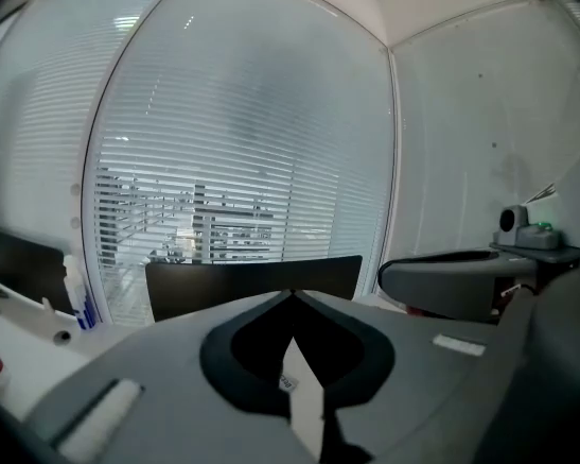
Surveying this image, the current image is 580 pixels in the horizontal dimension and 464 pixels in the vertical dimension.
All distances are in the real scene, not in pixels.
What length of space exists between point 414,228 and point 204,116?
94.3cm

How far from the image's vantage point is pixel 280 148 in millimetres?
446

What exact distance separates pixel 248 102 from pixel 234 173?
220 millimetres

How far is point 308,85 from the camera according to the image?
42.5 centimetres

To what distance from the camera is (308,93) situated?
17.06 inches

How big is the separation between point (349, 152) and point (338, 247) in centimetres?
38.6

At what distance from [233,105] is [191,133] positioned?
0.14 m

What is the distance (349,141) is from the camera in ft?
1.79

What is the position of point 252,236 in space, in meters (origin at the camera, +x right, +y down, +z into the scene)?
(-0.111, 0.013, 0.472)

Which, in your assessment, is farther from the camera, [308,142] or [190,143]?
[308,142]

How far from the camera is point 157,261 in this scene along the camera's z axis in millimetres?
359

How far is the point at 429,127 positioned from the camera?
0.52 meters

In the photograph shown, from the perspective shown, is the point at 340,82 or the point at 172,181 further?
the point at 340,82

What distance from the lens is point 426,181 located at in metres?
0.58

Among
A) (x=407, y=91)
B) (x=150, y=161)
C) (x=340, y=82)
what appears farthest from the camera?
(x=407, y=91)

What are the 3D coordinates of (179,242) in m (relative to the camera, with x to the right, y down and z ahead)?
(-0.298, 0.034, 0.388)

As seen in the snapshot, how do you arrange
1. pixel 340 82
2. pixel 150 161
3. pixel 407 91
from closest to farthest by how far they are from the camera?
pixel 150 161 → pixel 340 82 → pixel 407 91

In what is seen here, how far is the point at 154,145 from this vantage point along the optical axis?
0.30 meters

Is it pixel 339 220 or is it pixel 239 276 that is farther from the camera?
pixel 339 220

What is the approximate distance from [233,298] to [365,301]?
2.034ft

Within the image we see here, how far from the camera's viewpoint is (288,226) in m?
0.52

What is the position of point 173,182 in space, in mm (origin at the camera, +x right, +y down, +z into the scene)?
(-303, -123, 349)

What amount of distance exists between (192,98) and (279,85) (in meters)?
0.27
